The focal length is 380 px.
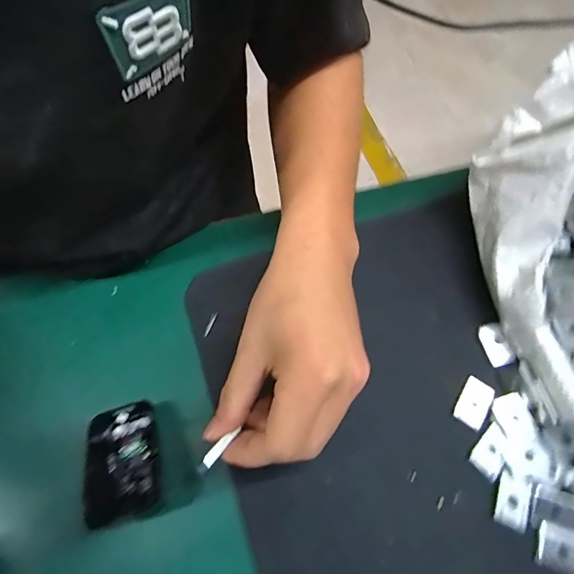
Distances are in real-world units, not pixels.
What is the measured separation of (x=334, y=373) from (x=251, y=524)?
13.0 cm

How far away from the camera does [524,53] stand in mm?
1481

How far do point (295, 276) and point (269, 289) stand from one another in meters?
0.017

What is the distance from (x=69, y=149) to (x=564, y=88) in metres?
0.318

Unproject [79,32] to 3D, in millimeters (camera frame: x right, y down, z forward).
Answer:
(-88, -108, 162)

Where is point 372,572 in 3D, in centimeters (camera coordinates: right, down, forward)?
(5.0, 16.9, 22.7)

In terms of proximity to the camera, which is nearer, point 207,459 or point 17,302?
point 207,459

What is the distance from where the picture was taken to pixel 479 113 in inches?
62.36

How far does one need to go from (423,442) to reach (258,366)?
0.138 metres

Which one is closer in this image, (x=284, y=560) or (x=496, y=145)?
(x=284, y=560)

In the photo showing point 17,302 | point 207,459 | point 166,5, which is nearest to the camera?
point 166,5

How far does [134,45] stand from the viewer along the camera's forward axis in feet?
0.570

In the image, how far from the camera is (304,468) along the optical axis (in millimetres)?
254

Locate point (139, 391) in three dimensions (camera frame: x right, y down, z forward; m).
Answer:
(-0.109, 0.077, 0.283)

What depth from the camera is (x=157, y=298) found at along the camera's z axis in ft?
1.024

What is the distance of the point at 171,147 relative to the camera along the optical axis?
26.3cm

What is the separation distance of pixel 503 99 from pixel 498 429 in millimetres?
1707

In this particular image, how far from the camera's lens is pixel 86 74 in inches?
6.86

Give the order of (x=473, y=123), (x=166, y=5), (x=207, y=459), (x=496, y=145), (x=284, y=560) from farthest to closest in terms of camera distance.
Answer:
(x=473, y=123), (x=496, y=145), (x=284, y=560), (x=207, y=459), (x=166, y=5)

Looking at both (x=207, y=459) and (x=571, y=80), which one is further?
(x=571, y=80)

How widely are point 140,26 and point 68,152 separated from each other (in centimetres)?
7.3

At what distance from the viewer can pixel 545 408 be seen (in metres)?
0.259

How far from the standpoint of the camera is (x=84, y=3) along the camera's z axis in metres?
0.156
